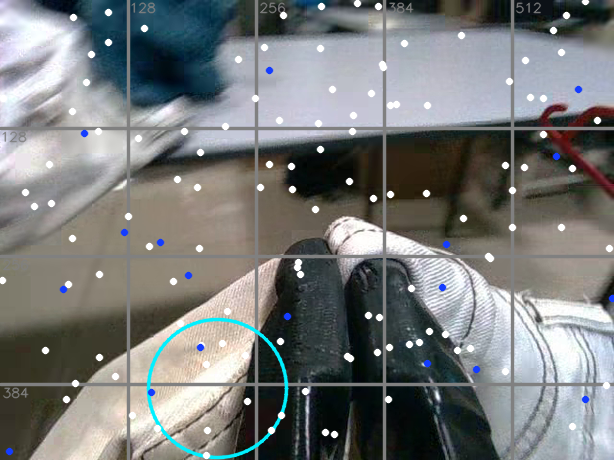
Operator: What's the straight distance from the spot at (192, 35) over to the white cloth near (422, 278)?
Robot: Estimated: 18.9 in.
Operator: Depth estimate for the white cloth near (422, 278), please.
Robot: It's roughly 3.5 in from the lens.
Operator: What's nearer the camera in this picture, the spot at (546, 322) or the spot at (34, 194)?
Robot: That's the spot at (546, 322).
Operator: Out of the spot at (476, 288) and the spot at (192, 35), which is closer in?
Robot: The spot at (476, 288) is closer.
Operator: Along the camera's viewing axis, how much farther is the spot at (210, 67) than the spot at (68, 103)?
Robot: By about 4.3 in.
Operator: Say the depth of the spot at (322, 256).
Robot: 3.3 in, roughly.
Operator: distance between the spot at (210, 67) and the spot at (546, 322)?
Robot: Roughly 19.3 in.
